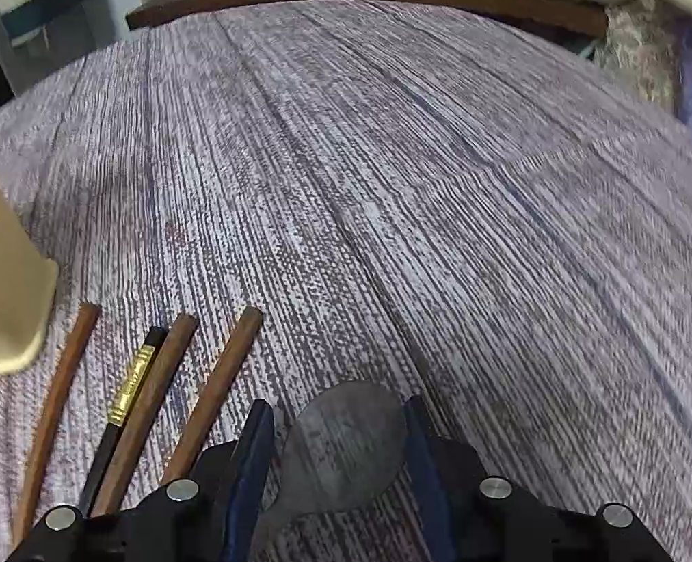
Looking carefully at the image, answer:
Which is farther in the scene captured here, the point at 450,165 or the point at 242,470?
the point at 450,165

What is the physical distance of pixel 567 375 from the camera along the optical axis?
0.129 meters

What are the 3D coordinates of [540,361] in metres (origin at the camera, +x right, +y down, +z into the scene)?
(0.068, 0.027, 0.134)

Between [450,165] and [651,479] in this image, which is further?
[450,165]

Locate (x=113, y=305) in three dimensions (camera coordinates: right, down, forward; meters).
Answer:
(-0.099, 0.010, 0.160)

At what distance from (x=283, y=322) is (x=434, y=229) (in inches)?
2.92

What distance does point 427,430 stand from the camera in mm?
101

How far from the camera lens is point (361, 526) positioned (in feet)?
0.347

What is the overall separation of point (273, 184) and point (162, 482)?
0.140m

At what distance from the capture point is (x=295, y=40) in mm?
324

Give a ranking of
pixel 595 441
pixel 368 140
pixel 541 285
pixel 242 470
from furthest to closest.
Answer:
pixel 368 140 > pixel 541 285 > pixel 595 441 > pixel 242 470

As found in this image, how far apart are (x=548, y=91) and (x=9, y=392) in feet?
1.188

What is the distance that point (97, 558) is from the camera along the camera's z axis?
0.192 feet

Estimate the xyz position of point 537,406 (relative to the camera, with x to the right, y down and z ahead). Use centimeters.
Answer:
(6.3, 4.0, 12.4)

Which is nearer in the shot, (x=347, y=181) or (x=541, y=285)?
(x=541, y=285)

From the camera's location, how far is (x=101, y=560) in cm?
5.9

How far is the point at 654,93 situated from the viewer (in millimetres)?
456

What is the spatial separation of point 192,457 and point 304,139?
0.170 meters

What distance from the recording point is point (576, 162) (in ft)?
0.660

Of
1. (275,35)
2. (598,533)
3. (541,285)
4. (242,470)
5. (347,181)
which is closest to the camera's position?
(598,533)

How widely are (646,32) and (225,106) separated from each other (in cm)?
59.9

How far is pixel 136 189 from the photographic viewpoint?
0.208m

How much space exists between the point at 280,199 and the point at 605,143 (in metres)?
0.197
